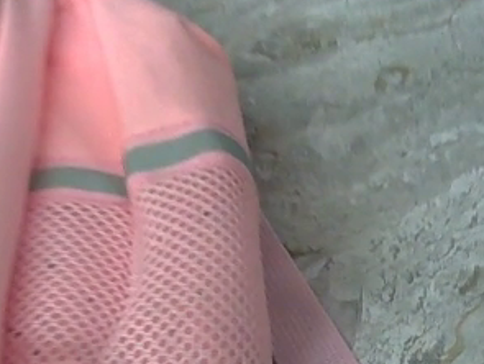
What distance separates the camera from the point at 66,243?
0.636ft

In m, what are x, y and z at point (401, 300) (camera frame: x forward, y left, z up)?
(0.223, -0.056, -0.042)

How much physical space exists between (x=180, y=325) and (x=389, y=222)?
0.10 meters

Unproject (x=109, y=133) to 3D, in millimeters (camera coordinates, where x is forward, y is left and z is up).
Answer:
(222, 45, 16)

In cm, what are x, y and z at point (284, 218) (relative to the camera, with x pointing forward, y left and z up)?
(25.6, -1.7, -1.5)

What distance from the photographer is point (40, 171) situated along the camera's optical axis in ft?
0.69

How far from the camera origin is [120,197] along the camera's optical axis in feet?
0.68

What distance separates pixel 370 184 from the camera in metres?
0.25

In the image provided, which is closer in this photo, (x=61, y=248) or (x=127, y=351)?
(x=127, y=351)

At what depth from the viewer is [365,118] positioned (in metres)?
0.26

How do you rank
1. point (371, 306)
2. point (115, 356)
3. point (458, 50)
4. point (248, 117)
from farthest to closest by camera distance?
1. point (248, 117)
2. point (458, 50)
3. point (371, 306)
4. point (115, 356)

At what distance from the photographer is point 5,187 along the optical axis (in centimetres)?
19.1

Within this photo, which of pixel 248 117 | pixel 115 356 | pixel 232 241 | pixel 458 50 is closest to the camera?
pixel 115 356

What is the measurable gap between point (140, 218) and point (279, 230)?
0.07 m

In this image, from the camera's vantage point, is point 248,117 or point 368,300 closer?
point 368,300

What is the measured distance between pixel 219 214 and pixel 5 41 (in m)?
0.10

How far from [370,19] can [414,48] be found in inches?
1.05

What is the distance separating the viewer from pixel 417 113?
0.25 metres

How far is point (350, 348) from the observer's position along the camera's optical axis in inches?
8.79

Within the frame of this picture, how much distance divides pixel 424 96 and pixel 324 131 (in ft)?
0.14

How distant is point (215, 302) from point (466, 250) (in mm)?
96

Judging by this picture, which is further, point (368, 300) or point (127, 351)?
point (368, 300)

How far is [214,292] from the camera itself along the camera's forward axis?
182mm
